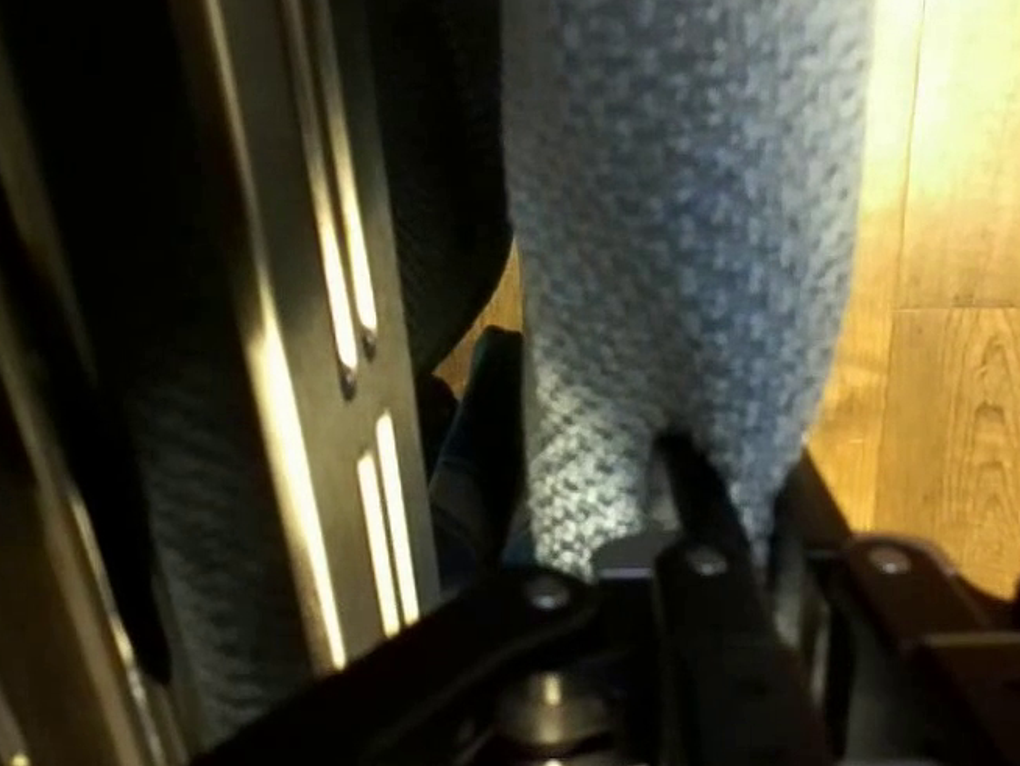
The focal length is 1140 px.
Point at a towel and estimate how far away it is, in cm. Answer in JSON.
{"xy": [690, 131], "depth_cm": 14.1}
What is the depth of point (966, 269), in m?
1.038
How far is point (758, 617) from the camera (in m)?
0.116
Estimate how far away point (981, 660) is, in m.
0.103
